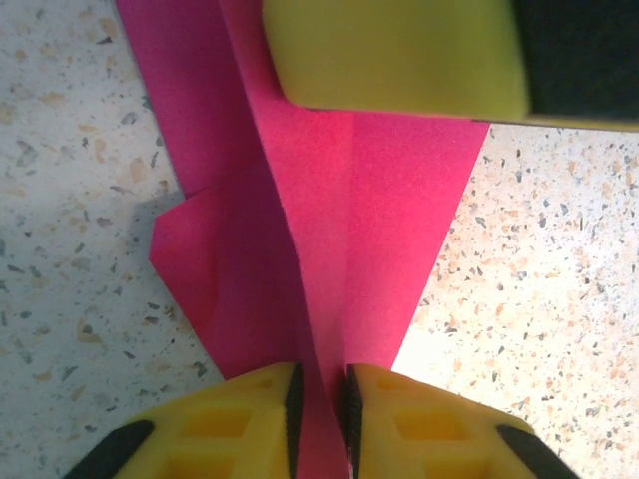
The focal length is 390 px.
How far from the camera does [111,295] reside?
0.277 ft

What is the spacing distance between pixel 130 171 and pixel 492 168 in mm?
98

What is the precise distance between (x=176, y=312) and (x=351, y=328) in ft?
0.143

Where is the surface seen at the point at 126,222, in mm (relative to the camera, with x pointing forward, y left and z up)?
(85, 42, 4)

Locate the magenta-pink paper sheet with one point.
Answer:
[349,230]

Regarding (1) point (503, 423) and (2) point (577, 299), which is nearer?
(1) point (503, 423)

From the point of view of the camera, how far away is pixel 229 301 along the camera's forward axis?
9.2 cm

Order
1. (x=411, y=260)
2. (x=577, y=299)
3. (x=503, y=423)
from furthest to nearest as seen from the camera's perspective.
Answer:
(x=577, y=299)
(x=411, y=260)
(x=503, y=423)

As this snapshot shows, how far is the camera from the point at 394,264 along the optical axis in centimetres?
10.4

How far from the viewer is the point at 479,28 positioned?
29 mm

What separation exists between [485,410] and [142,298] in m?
0.073

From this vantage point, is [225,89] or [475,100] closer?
[475,100]

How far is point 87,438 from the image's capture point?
8.4cm

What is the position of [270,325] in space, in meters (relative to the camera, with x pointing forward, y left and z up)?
(0.094, 0.012, -0.021)

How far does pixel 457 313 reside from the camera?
0.112 m

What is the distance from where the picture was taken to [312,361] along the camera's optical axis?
0.087 m

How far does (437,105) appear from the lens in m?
0.035

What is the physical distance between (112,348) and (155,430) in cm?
3.2
